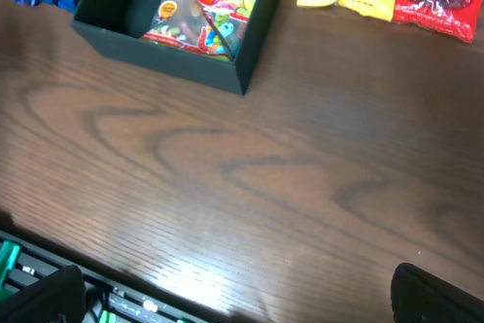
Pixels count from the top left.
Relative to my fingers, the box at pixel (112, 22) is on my left.
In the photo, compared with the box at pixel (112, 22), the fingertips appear lower.
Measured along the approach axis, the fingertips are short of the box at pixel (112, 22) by 37.6 cm.
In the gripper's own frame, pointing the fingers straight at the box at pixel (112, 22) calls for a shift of 15.9 cm to the left and 8.0 cm up.
